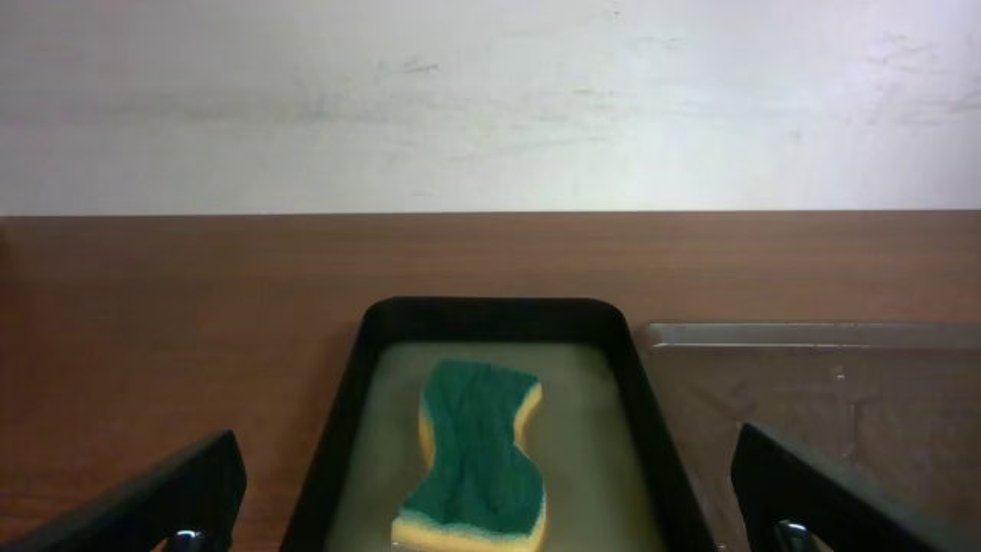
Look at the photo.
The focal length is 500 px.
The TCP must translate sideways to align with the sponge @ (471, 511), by 0.9 centimeters left.
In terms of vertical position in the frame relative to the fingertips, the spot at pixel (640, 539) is further down.
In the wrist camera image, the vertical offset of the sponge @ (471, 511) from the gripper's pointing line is 13.1 centimeters down.
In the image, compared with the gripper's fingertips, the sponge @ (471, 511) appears lower.
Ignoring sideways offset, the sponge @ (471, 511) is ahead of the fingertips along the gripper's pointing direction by 9.1 centimeters.
